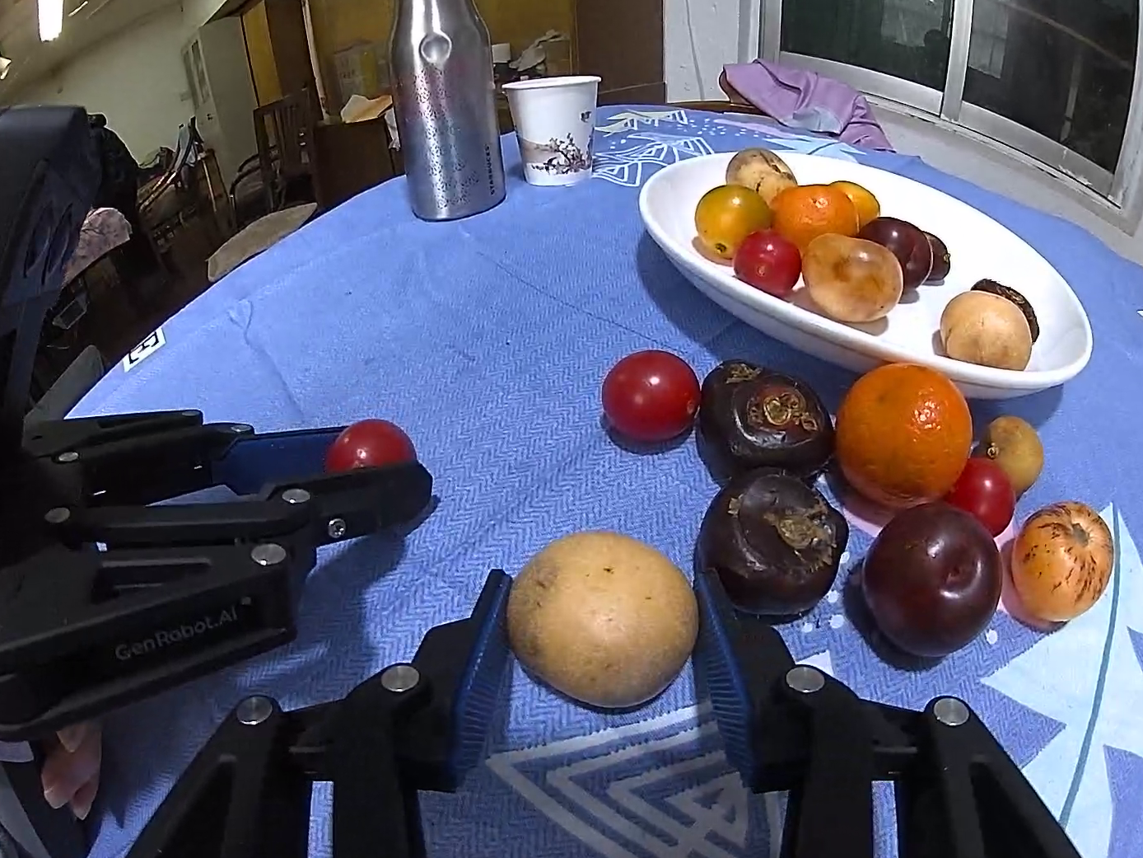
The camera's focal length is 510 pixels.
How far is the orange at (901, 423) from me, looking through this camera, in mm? around 125 millimetres
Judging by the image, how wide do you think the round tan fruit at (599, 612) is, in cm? around 4.2 centimetres
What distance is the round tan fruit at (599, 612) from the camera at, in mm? around 101 millimetres
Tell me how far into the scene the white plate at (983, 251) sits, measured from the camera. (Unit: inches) around 9.5 inches
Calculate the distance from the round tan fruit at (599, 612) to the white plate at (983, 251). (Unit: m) around 0.326 metres
